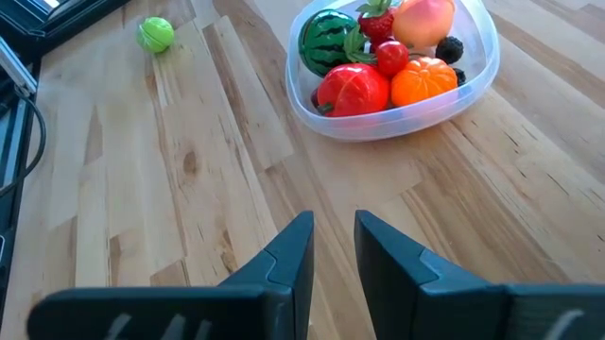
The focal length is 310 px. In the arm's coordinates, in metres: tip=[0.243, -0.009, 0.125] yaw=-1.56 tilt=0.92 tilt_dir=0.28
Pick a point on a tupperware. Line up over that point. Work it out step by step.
Tupperware: at (400, 121)
Going straight down, the gripper lands at: (386, 286)
Offset right in the image ≈ 0.030 m
Offset up in the image ≈ 0.122 m
Image right, in the arm's axes = (cos(yaw), sin(yaw)) = (cos(-1.56), sin(-1.56)) = (0.011, -1.000)
Image up, in the arm's axes = (-sin(yaw), cos(yaw)) = (1.000, 0.011)
Move = offset right · image right + offset up · image up = 0.030 · (0.011, -1.000) + 0.122 · (1.000, 0.011) = (0.122, -0.029) m
New position = tip + move = (0.243, -0.009) + (0.122, -0.029) = (0.365, -0.038) m
Distance to move = √(0.122² + (-0.029)²) = 0.125 m
Lined up before the move (within 0.02 m)? 0.125 ≥ 0.02, so no
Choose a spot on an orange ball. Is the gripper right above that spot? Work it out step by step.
Orange ball: at (427, 78)
Going straight down, the gripper lands at: (386, 286)
Offset right in the image ≈ 0.058 m
Offset up in the image ≈ 0.156 m
Image right, in the arm's axes = (cos(yaw), sin(yaw)) = (cos(-1.56), sin(-1.56)) = (0.011, -1.000)
Image up, in the arm's axes = (-sin(yaw), cos(yaw)) = (1.000, 0.011)
Move = offset right · image right + offset up · image up = 0.058 · (0.011, -1.000) + 0.156 · (1.000, 0.011) = (0.157, -0.056) m
New position = tip + move = (0.243, -0.009) + (0.157, -0.056) = (0.400, -0.065) m
Distance to move = √(0.157² + (-0.056)²) = 0.167 m
Lined up (within 0.02 m)? 0.167 ≥ 0.02, so no
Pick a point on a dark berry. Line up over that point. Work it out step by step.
Dark berry: at (450, 47)
Going straight down, the gripper lands at: (386, 286)
Offset right in the image ≈ 0.085 m
Offset up in the image ≈ 0.198 m
Image right, in the arm's axes = (cos(yaw), sin(yaw)) = (cos(-1.56), sin(-1.56)) = (0.011, -1.000)
Image up, in the arm's axes = (-sin(yaw), cos(yaw)) = (1.000, 0.011)
Move = offset right · image right + offset up · image up = 0.085 · (0.011, -1.000) + 0.198 · (1.000, 0.011) = (0.199, -0.083) m
New position = tip + move = (0.243, -0.009) + (0.199, -0.083) = (0.442, -0.092) m
Distance to move = √(0.199² + (-0.083)²) = 0.216 m
Lined up before the move (within 0.02 m)? 0.216 ≥ 0.02, so no
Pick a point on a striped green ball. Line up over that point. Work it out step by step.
Striped green ball: at (326, 27)
Going straight down, the gripper lands at: (386, 286)
Offset right in the image ≈ -0.020 m
Offset up in the image ≈ 0.222 m
Image right, in the arm's axes = (cos(yaw), sin(yaw)) = (cos(-1.56), sin(-1.56)) = (0.011, -1.000)
Image up, in the arm's axes = (-sin(yaw), cos(yaw)) = (1.000, 0.011)
Move = offset right · image right + offset up · image up = -0.020 · (0.011, -1.000) + 0.222 · (1.000, 0.011) = (0.222, 0.022) m
New position = tip + move = (0.243, -0.009) + (0.222, 0.022) = (0.465, 0.013) m
Distance to move = √(0.222² + 0.022²) = 0.223 m
Lined up before the move (within 0.02 m)? 0.223 ≥ 0.02, so no
